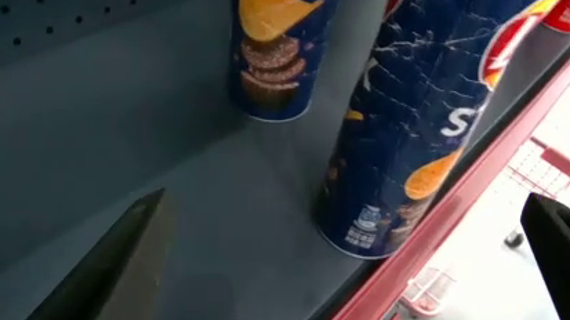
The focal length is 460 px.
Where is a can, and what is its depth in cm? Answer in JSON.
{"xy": [285, 0], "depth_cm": 27.4}
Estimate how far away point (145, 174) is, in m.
0.296
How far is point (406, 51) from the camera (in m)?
0.189
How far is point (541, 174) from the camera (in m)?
0.822
